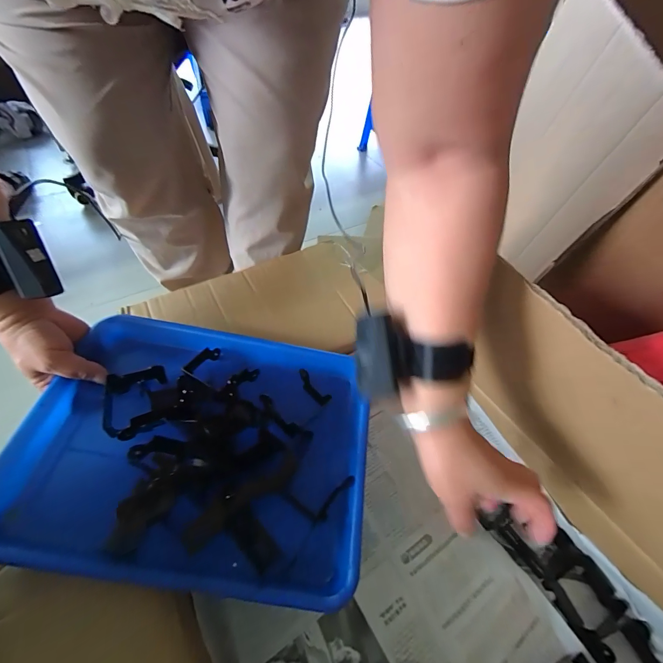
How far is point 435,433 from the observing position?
27.5 cm

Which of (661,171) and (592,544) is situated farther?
(592,544)

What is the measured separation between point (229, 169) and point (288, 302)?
0.20 meters

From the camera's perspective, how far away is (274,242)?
54.4cm

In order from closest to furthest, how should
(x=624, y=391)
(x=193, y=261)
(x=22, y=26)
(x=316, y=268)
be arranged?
(x=624, y=391) < (x=22, y=26) < (x=316, y=268) < (x=193, y=261)

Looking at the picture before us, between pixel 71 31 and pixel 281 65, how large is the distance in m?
0.21

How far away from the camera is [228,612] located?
350 mm

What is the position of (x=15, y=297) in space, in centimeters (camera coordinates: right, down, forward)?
(-31.1, -3.3, 33.5)

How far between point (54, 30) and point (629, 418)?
2.061 ft

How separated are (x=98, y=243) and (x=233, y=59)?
3.324 ft

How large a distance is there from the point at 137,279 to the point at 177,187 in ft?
2.78

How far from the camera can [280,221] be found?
0.51m

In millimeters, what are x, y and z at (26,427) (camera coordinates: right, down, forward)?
(-290, 92, 323)

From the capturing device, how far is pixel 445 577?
0.38 meters

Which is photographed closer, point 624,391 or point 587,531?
point 624,391

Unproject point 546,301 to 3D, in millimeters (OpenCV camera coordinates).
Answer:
(173, -24, 273)

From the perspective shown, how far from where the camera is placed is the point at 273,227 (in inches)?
20.32

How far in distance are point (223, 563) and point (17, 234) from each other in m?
0.34

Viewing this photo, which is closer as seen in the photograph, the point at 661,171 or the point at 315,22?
the point at 661,171

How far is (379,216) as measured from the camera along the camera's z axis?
2.862 ft

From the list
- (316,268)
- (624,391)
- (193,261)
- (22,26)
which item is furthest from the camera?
(193,261)

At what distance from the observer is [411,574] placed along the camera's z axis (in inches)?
14.94

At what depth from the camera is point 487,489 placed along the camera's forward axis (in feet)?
0.85
